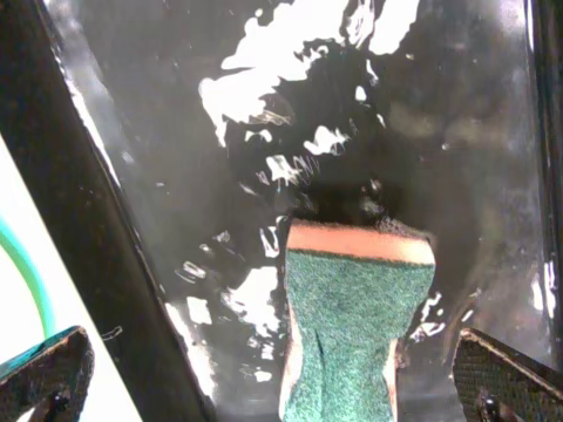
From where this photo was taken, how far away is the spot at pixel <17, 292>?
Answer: 0.190 m.
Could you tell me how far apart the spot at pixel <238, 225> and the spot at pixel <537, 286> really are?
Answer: 0.128 m.
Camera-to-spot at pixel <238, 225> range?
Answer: 0.167 m.
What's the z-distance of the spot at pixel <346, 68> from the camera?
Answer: 0.141 m.
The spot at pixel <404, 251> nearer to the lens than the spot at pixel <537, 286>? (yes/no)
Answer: Yes.
